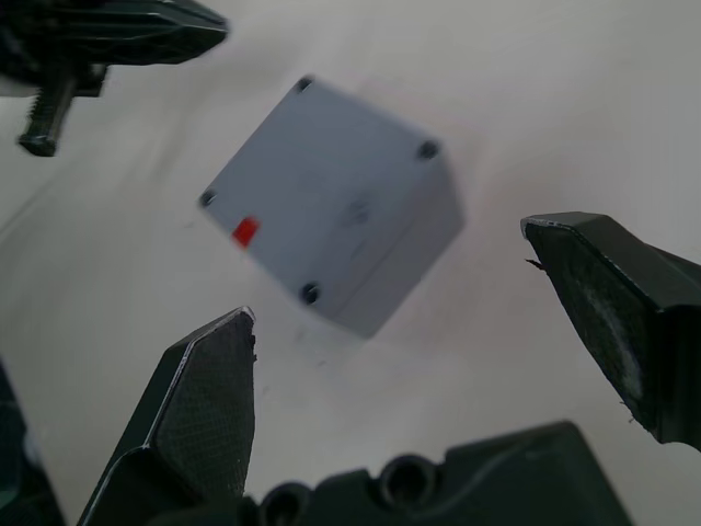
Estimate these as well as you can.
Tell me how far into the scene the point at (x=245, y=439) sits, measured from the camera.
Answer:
approximately 8 centimetres
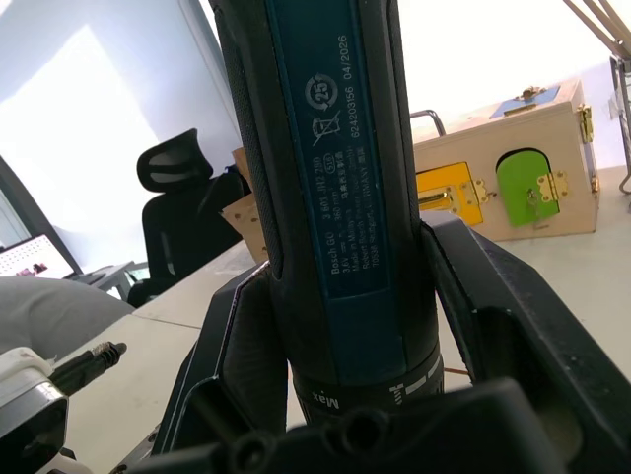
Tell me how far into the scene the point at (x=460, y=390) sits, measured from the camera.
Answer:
approximately 6 centimetres
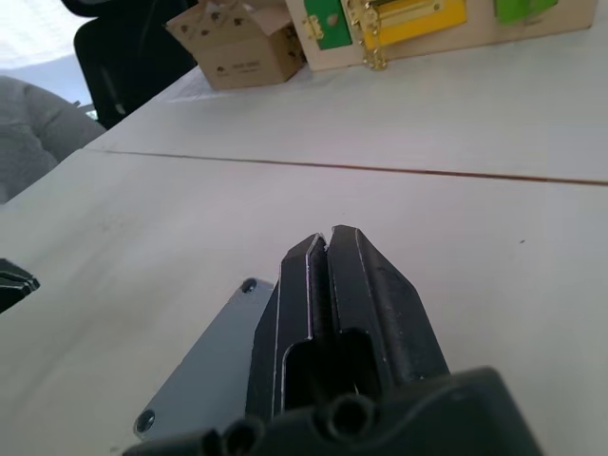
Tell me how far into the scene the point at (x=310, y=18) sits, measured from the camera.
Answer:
approximately 41 centimetres
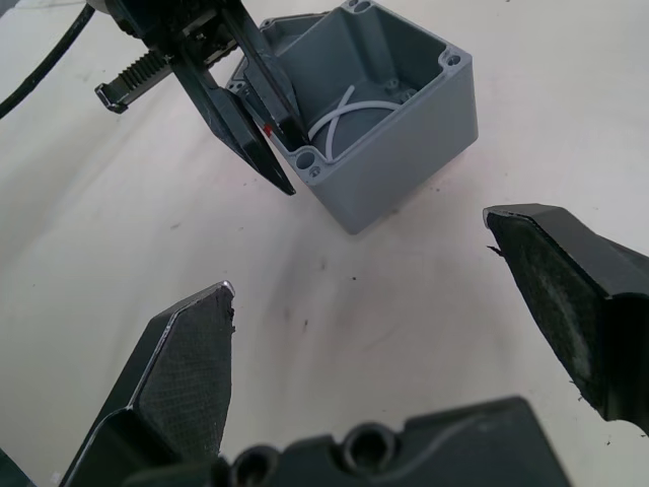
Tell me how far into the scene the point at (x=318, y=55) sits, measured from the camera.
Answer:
approximately 19 centimetres
